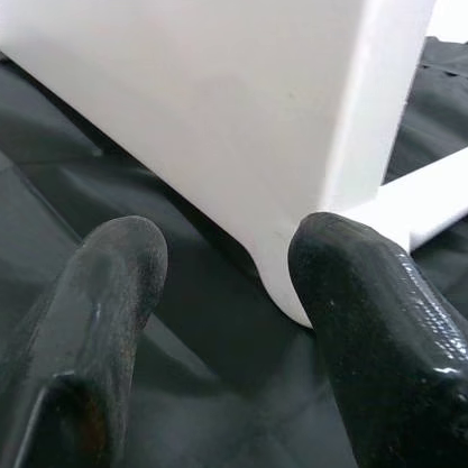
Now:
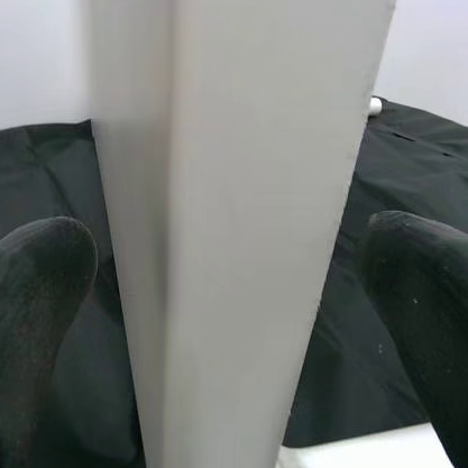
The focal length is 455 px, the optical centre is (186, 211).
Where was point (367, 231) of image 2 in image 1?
on the gripper
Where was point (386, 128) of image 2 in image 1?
hidden
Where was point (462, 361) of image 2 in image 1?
on the gripper
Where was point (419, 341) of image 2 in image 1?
on the gripper
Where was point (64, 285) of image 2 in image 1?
on the gripper
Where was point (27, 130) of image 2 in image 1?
out of view
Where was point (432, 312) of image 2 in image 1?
on the gripper
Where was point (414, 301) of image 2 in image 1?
on the gripper
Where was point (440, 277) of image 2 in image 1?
on the gripper
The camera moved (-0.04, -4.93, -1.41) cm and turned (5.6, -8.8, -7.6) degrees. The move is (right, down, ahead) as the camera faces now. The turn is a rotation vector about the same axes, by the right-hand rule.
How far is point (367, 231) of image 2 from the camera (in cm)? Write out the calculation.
In image 1: it moves with the camera, so can't triangulate
Depth by eye ≈ 10.1 cm
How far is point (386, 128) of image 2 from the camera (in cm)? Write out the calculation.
In image 1: hidden, so can't triangulate
Depth by eye ≈ 59.8 cm
